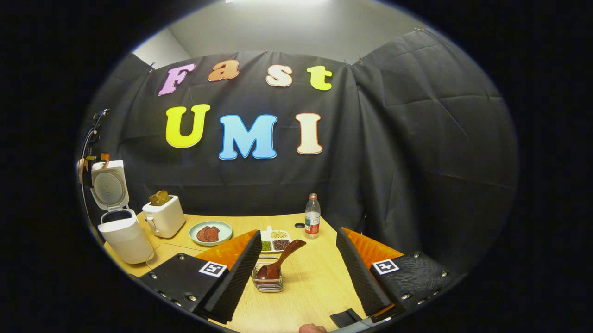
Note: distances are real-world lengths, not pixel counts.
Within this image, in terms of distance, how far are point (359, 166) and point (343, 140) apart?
0.224 metres

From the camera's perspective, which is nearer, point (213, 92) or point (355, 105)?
point (213, 92)

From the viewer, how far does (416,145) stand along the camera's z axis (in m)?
0.567

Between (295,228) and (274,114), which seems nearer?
(295,228)

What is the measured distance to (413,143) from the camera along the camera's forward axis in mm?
580

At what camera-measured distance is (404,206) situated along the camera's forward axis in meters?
0.610

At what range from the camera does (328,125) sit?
950mm

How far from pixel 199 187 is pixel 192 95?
27.25 inches

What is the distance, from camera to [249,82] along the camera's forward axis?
31.57 inches

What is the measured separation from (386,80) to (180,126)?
1.387 meters

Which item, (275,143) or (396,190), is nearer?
(396,190)

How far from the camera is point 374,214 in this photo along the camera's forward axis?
29.49 inches

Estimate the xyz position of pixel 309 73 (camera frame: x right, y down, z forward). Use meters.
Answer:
(0.081, -0.826, 0.913)

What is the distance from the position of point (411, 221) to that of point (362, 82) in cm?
113.9

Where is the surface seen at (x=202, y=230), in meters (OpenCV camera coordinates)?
(-0.439, 0.321, 0.516)

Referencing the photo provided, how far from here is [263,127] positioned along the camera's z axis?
33.77 inches

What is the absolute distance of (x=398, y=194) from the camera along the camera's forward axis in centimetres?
65.5

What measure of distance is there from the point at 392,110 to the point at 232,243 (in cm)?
97.4

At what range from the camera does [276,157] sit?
0.890 m

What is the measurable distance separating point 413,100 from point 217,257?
0.960m

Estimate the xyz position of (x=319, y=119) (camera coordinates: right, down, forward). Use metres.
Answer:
(0.140, -0.376, 0.939)
